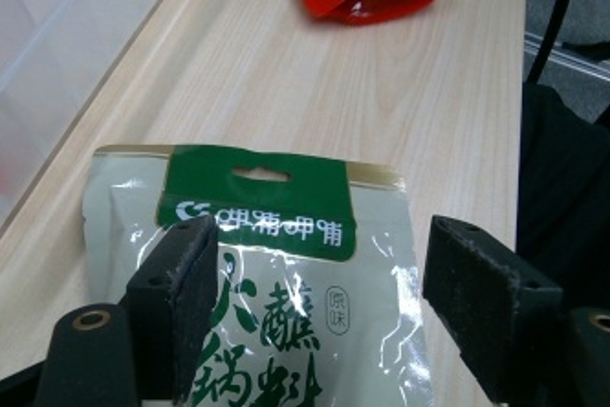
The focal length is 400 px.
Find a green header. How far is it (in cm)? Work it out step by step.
Location: (288, 215)
Edges: (168, 182), (350, 213)
Size in pixels = √((350 − 168)² + (213 − 182)²) = 185 px
Physical size ≈ 7.1 cm
Depth = focal length × physical size ÷ size in pixels = 400 × 7.1 ÷ 185 = 15.4 cm
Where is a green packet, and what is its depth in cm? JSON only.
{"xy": [312, 371], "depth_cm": 13.0}
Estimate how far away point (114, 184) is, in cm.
14.6
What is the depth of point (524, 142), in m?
0.288
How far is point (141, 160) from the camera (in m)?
0.154
